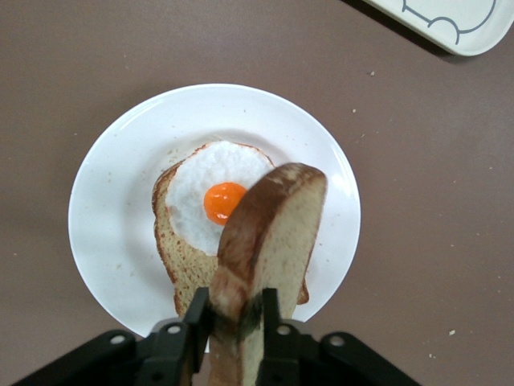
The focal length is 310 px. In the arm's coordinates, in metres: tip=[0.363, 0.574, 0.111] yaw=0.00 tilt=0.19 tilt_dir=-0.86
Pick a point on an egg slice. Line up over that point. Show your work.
Egg slice: at (210, 221)
Going straight down, the gripper lands at: (238, 307)
Gap right in the picture ≈ -0.015 m
Gap up in the picture ≈ 0.018 m
Picture right, in the arm's axes = (cos(yaw), sin(yaw)) = (cos(0.00), sin(0.00)) = (1.000, 0.000)
Picture up, in the arm's axes = (-sin(yaw), cos(yaw)) = (0.000, 1.000)
Move = gap right × picture right + gap up × picture up = -0.015 × (1.000, 0.000) + 0.018 × (0.000, 1.000) = (-0.015, 0.018) m
Goal = tip + move = (0.363, 0.574) + (-0.015, 0.018) = (0.348, 0.592) m
Distance to move = √((-0.015)² + 0.018²) = 0.023 m
Lined up already (within 0.02 m)? 0.023 ≥ 0.02, so no
